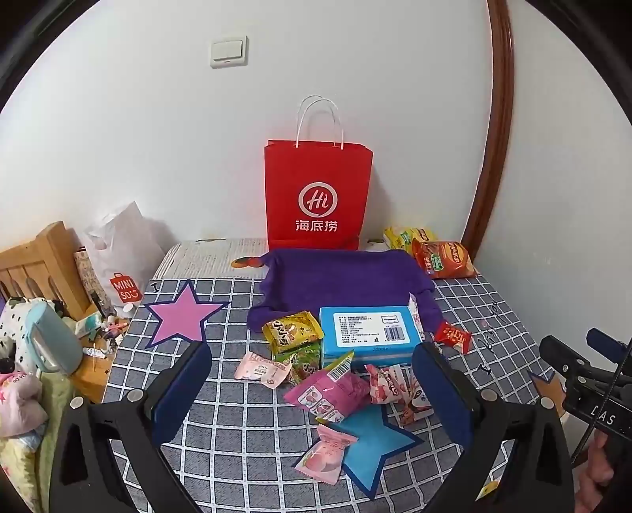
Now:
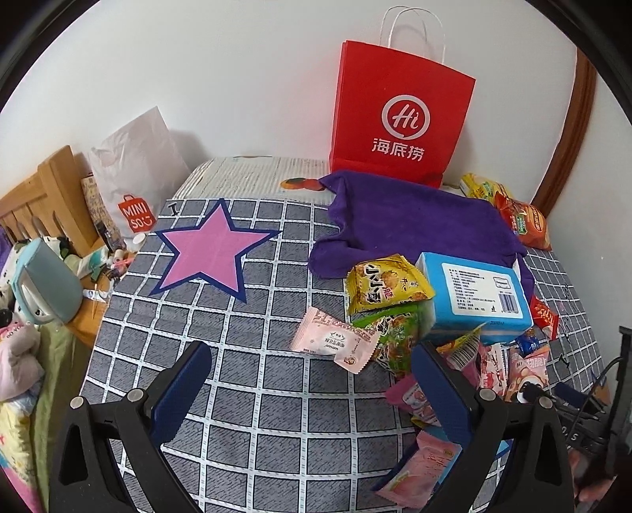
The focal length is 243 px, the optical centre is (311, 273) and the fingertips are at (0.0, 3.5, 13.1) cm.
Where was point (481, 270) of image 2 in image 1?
[370, 313]
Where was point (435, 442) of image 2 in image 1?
[331, 432]
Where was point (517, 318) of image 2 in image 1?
[402, 343]
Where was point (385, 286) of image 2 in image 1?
[289, 334]
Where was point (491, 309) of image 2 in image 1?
[375, 340]
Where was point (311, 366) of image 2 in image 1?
[249, 387]
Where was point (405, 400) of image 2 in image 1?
[301, 402]
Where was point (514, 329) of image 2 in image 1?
[403, 352]
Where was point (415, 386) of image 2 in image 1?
[306, 392]
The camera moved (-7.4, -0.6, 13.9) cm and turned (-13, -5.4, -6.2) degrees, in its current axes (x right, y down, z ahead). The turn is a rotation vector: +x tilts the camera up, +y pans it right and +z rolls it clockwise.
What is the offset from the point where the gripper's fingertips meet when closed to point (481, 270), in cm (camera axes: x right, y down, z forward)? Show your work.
Match in image 1: (370, 313)
Lens distortion: too large to triangulate
Depth by eye: about 23.4 cm
Right of the camera: about 20.0 cm
Down from the camera: about -0.4 cm
From the fingertips = (right, down, depth) - fingertips = (20.0, -0.4, 23.4) - (0.0, 3.5, 13.1) = (20.0, -3.9, 10.3) cm
Between the fingers? no
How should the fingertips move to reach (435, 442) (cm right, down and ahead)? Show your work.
Match in image 1: (331, 432)
Lens distortion: too large to triangulate
Depth by eye: about 14.6 cm
Right of the camera: about 10.4 cm
Down from the camera: about 14.2 cm
From the fingertips = (right, down, depth) - fingertips = (10.4, 14.2, 14.6) - (0.0, 3.5, 13.1) = (10.4, 10.7, 1.5) cm
Between the fingers? no
